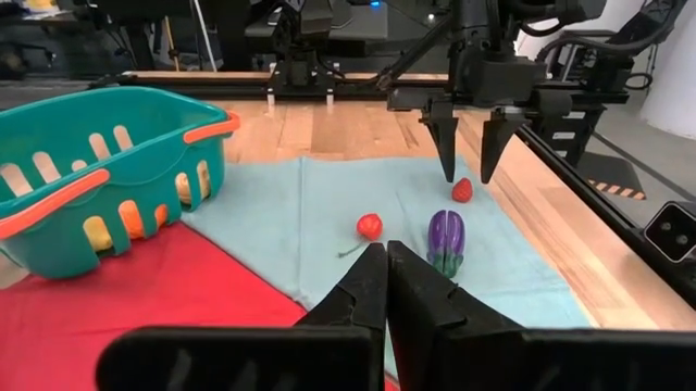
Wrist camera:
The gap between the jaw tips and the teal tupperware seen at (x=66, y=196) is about 24cm.
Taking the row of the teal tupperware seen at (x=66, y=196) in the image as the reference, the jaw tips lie below it.
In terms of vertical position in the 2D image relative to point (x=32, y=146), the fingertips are further down.
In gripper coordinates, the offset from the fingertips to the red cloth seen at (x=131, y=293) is 18cm left, 11cm down and 14cm forward.
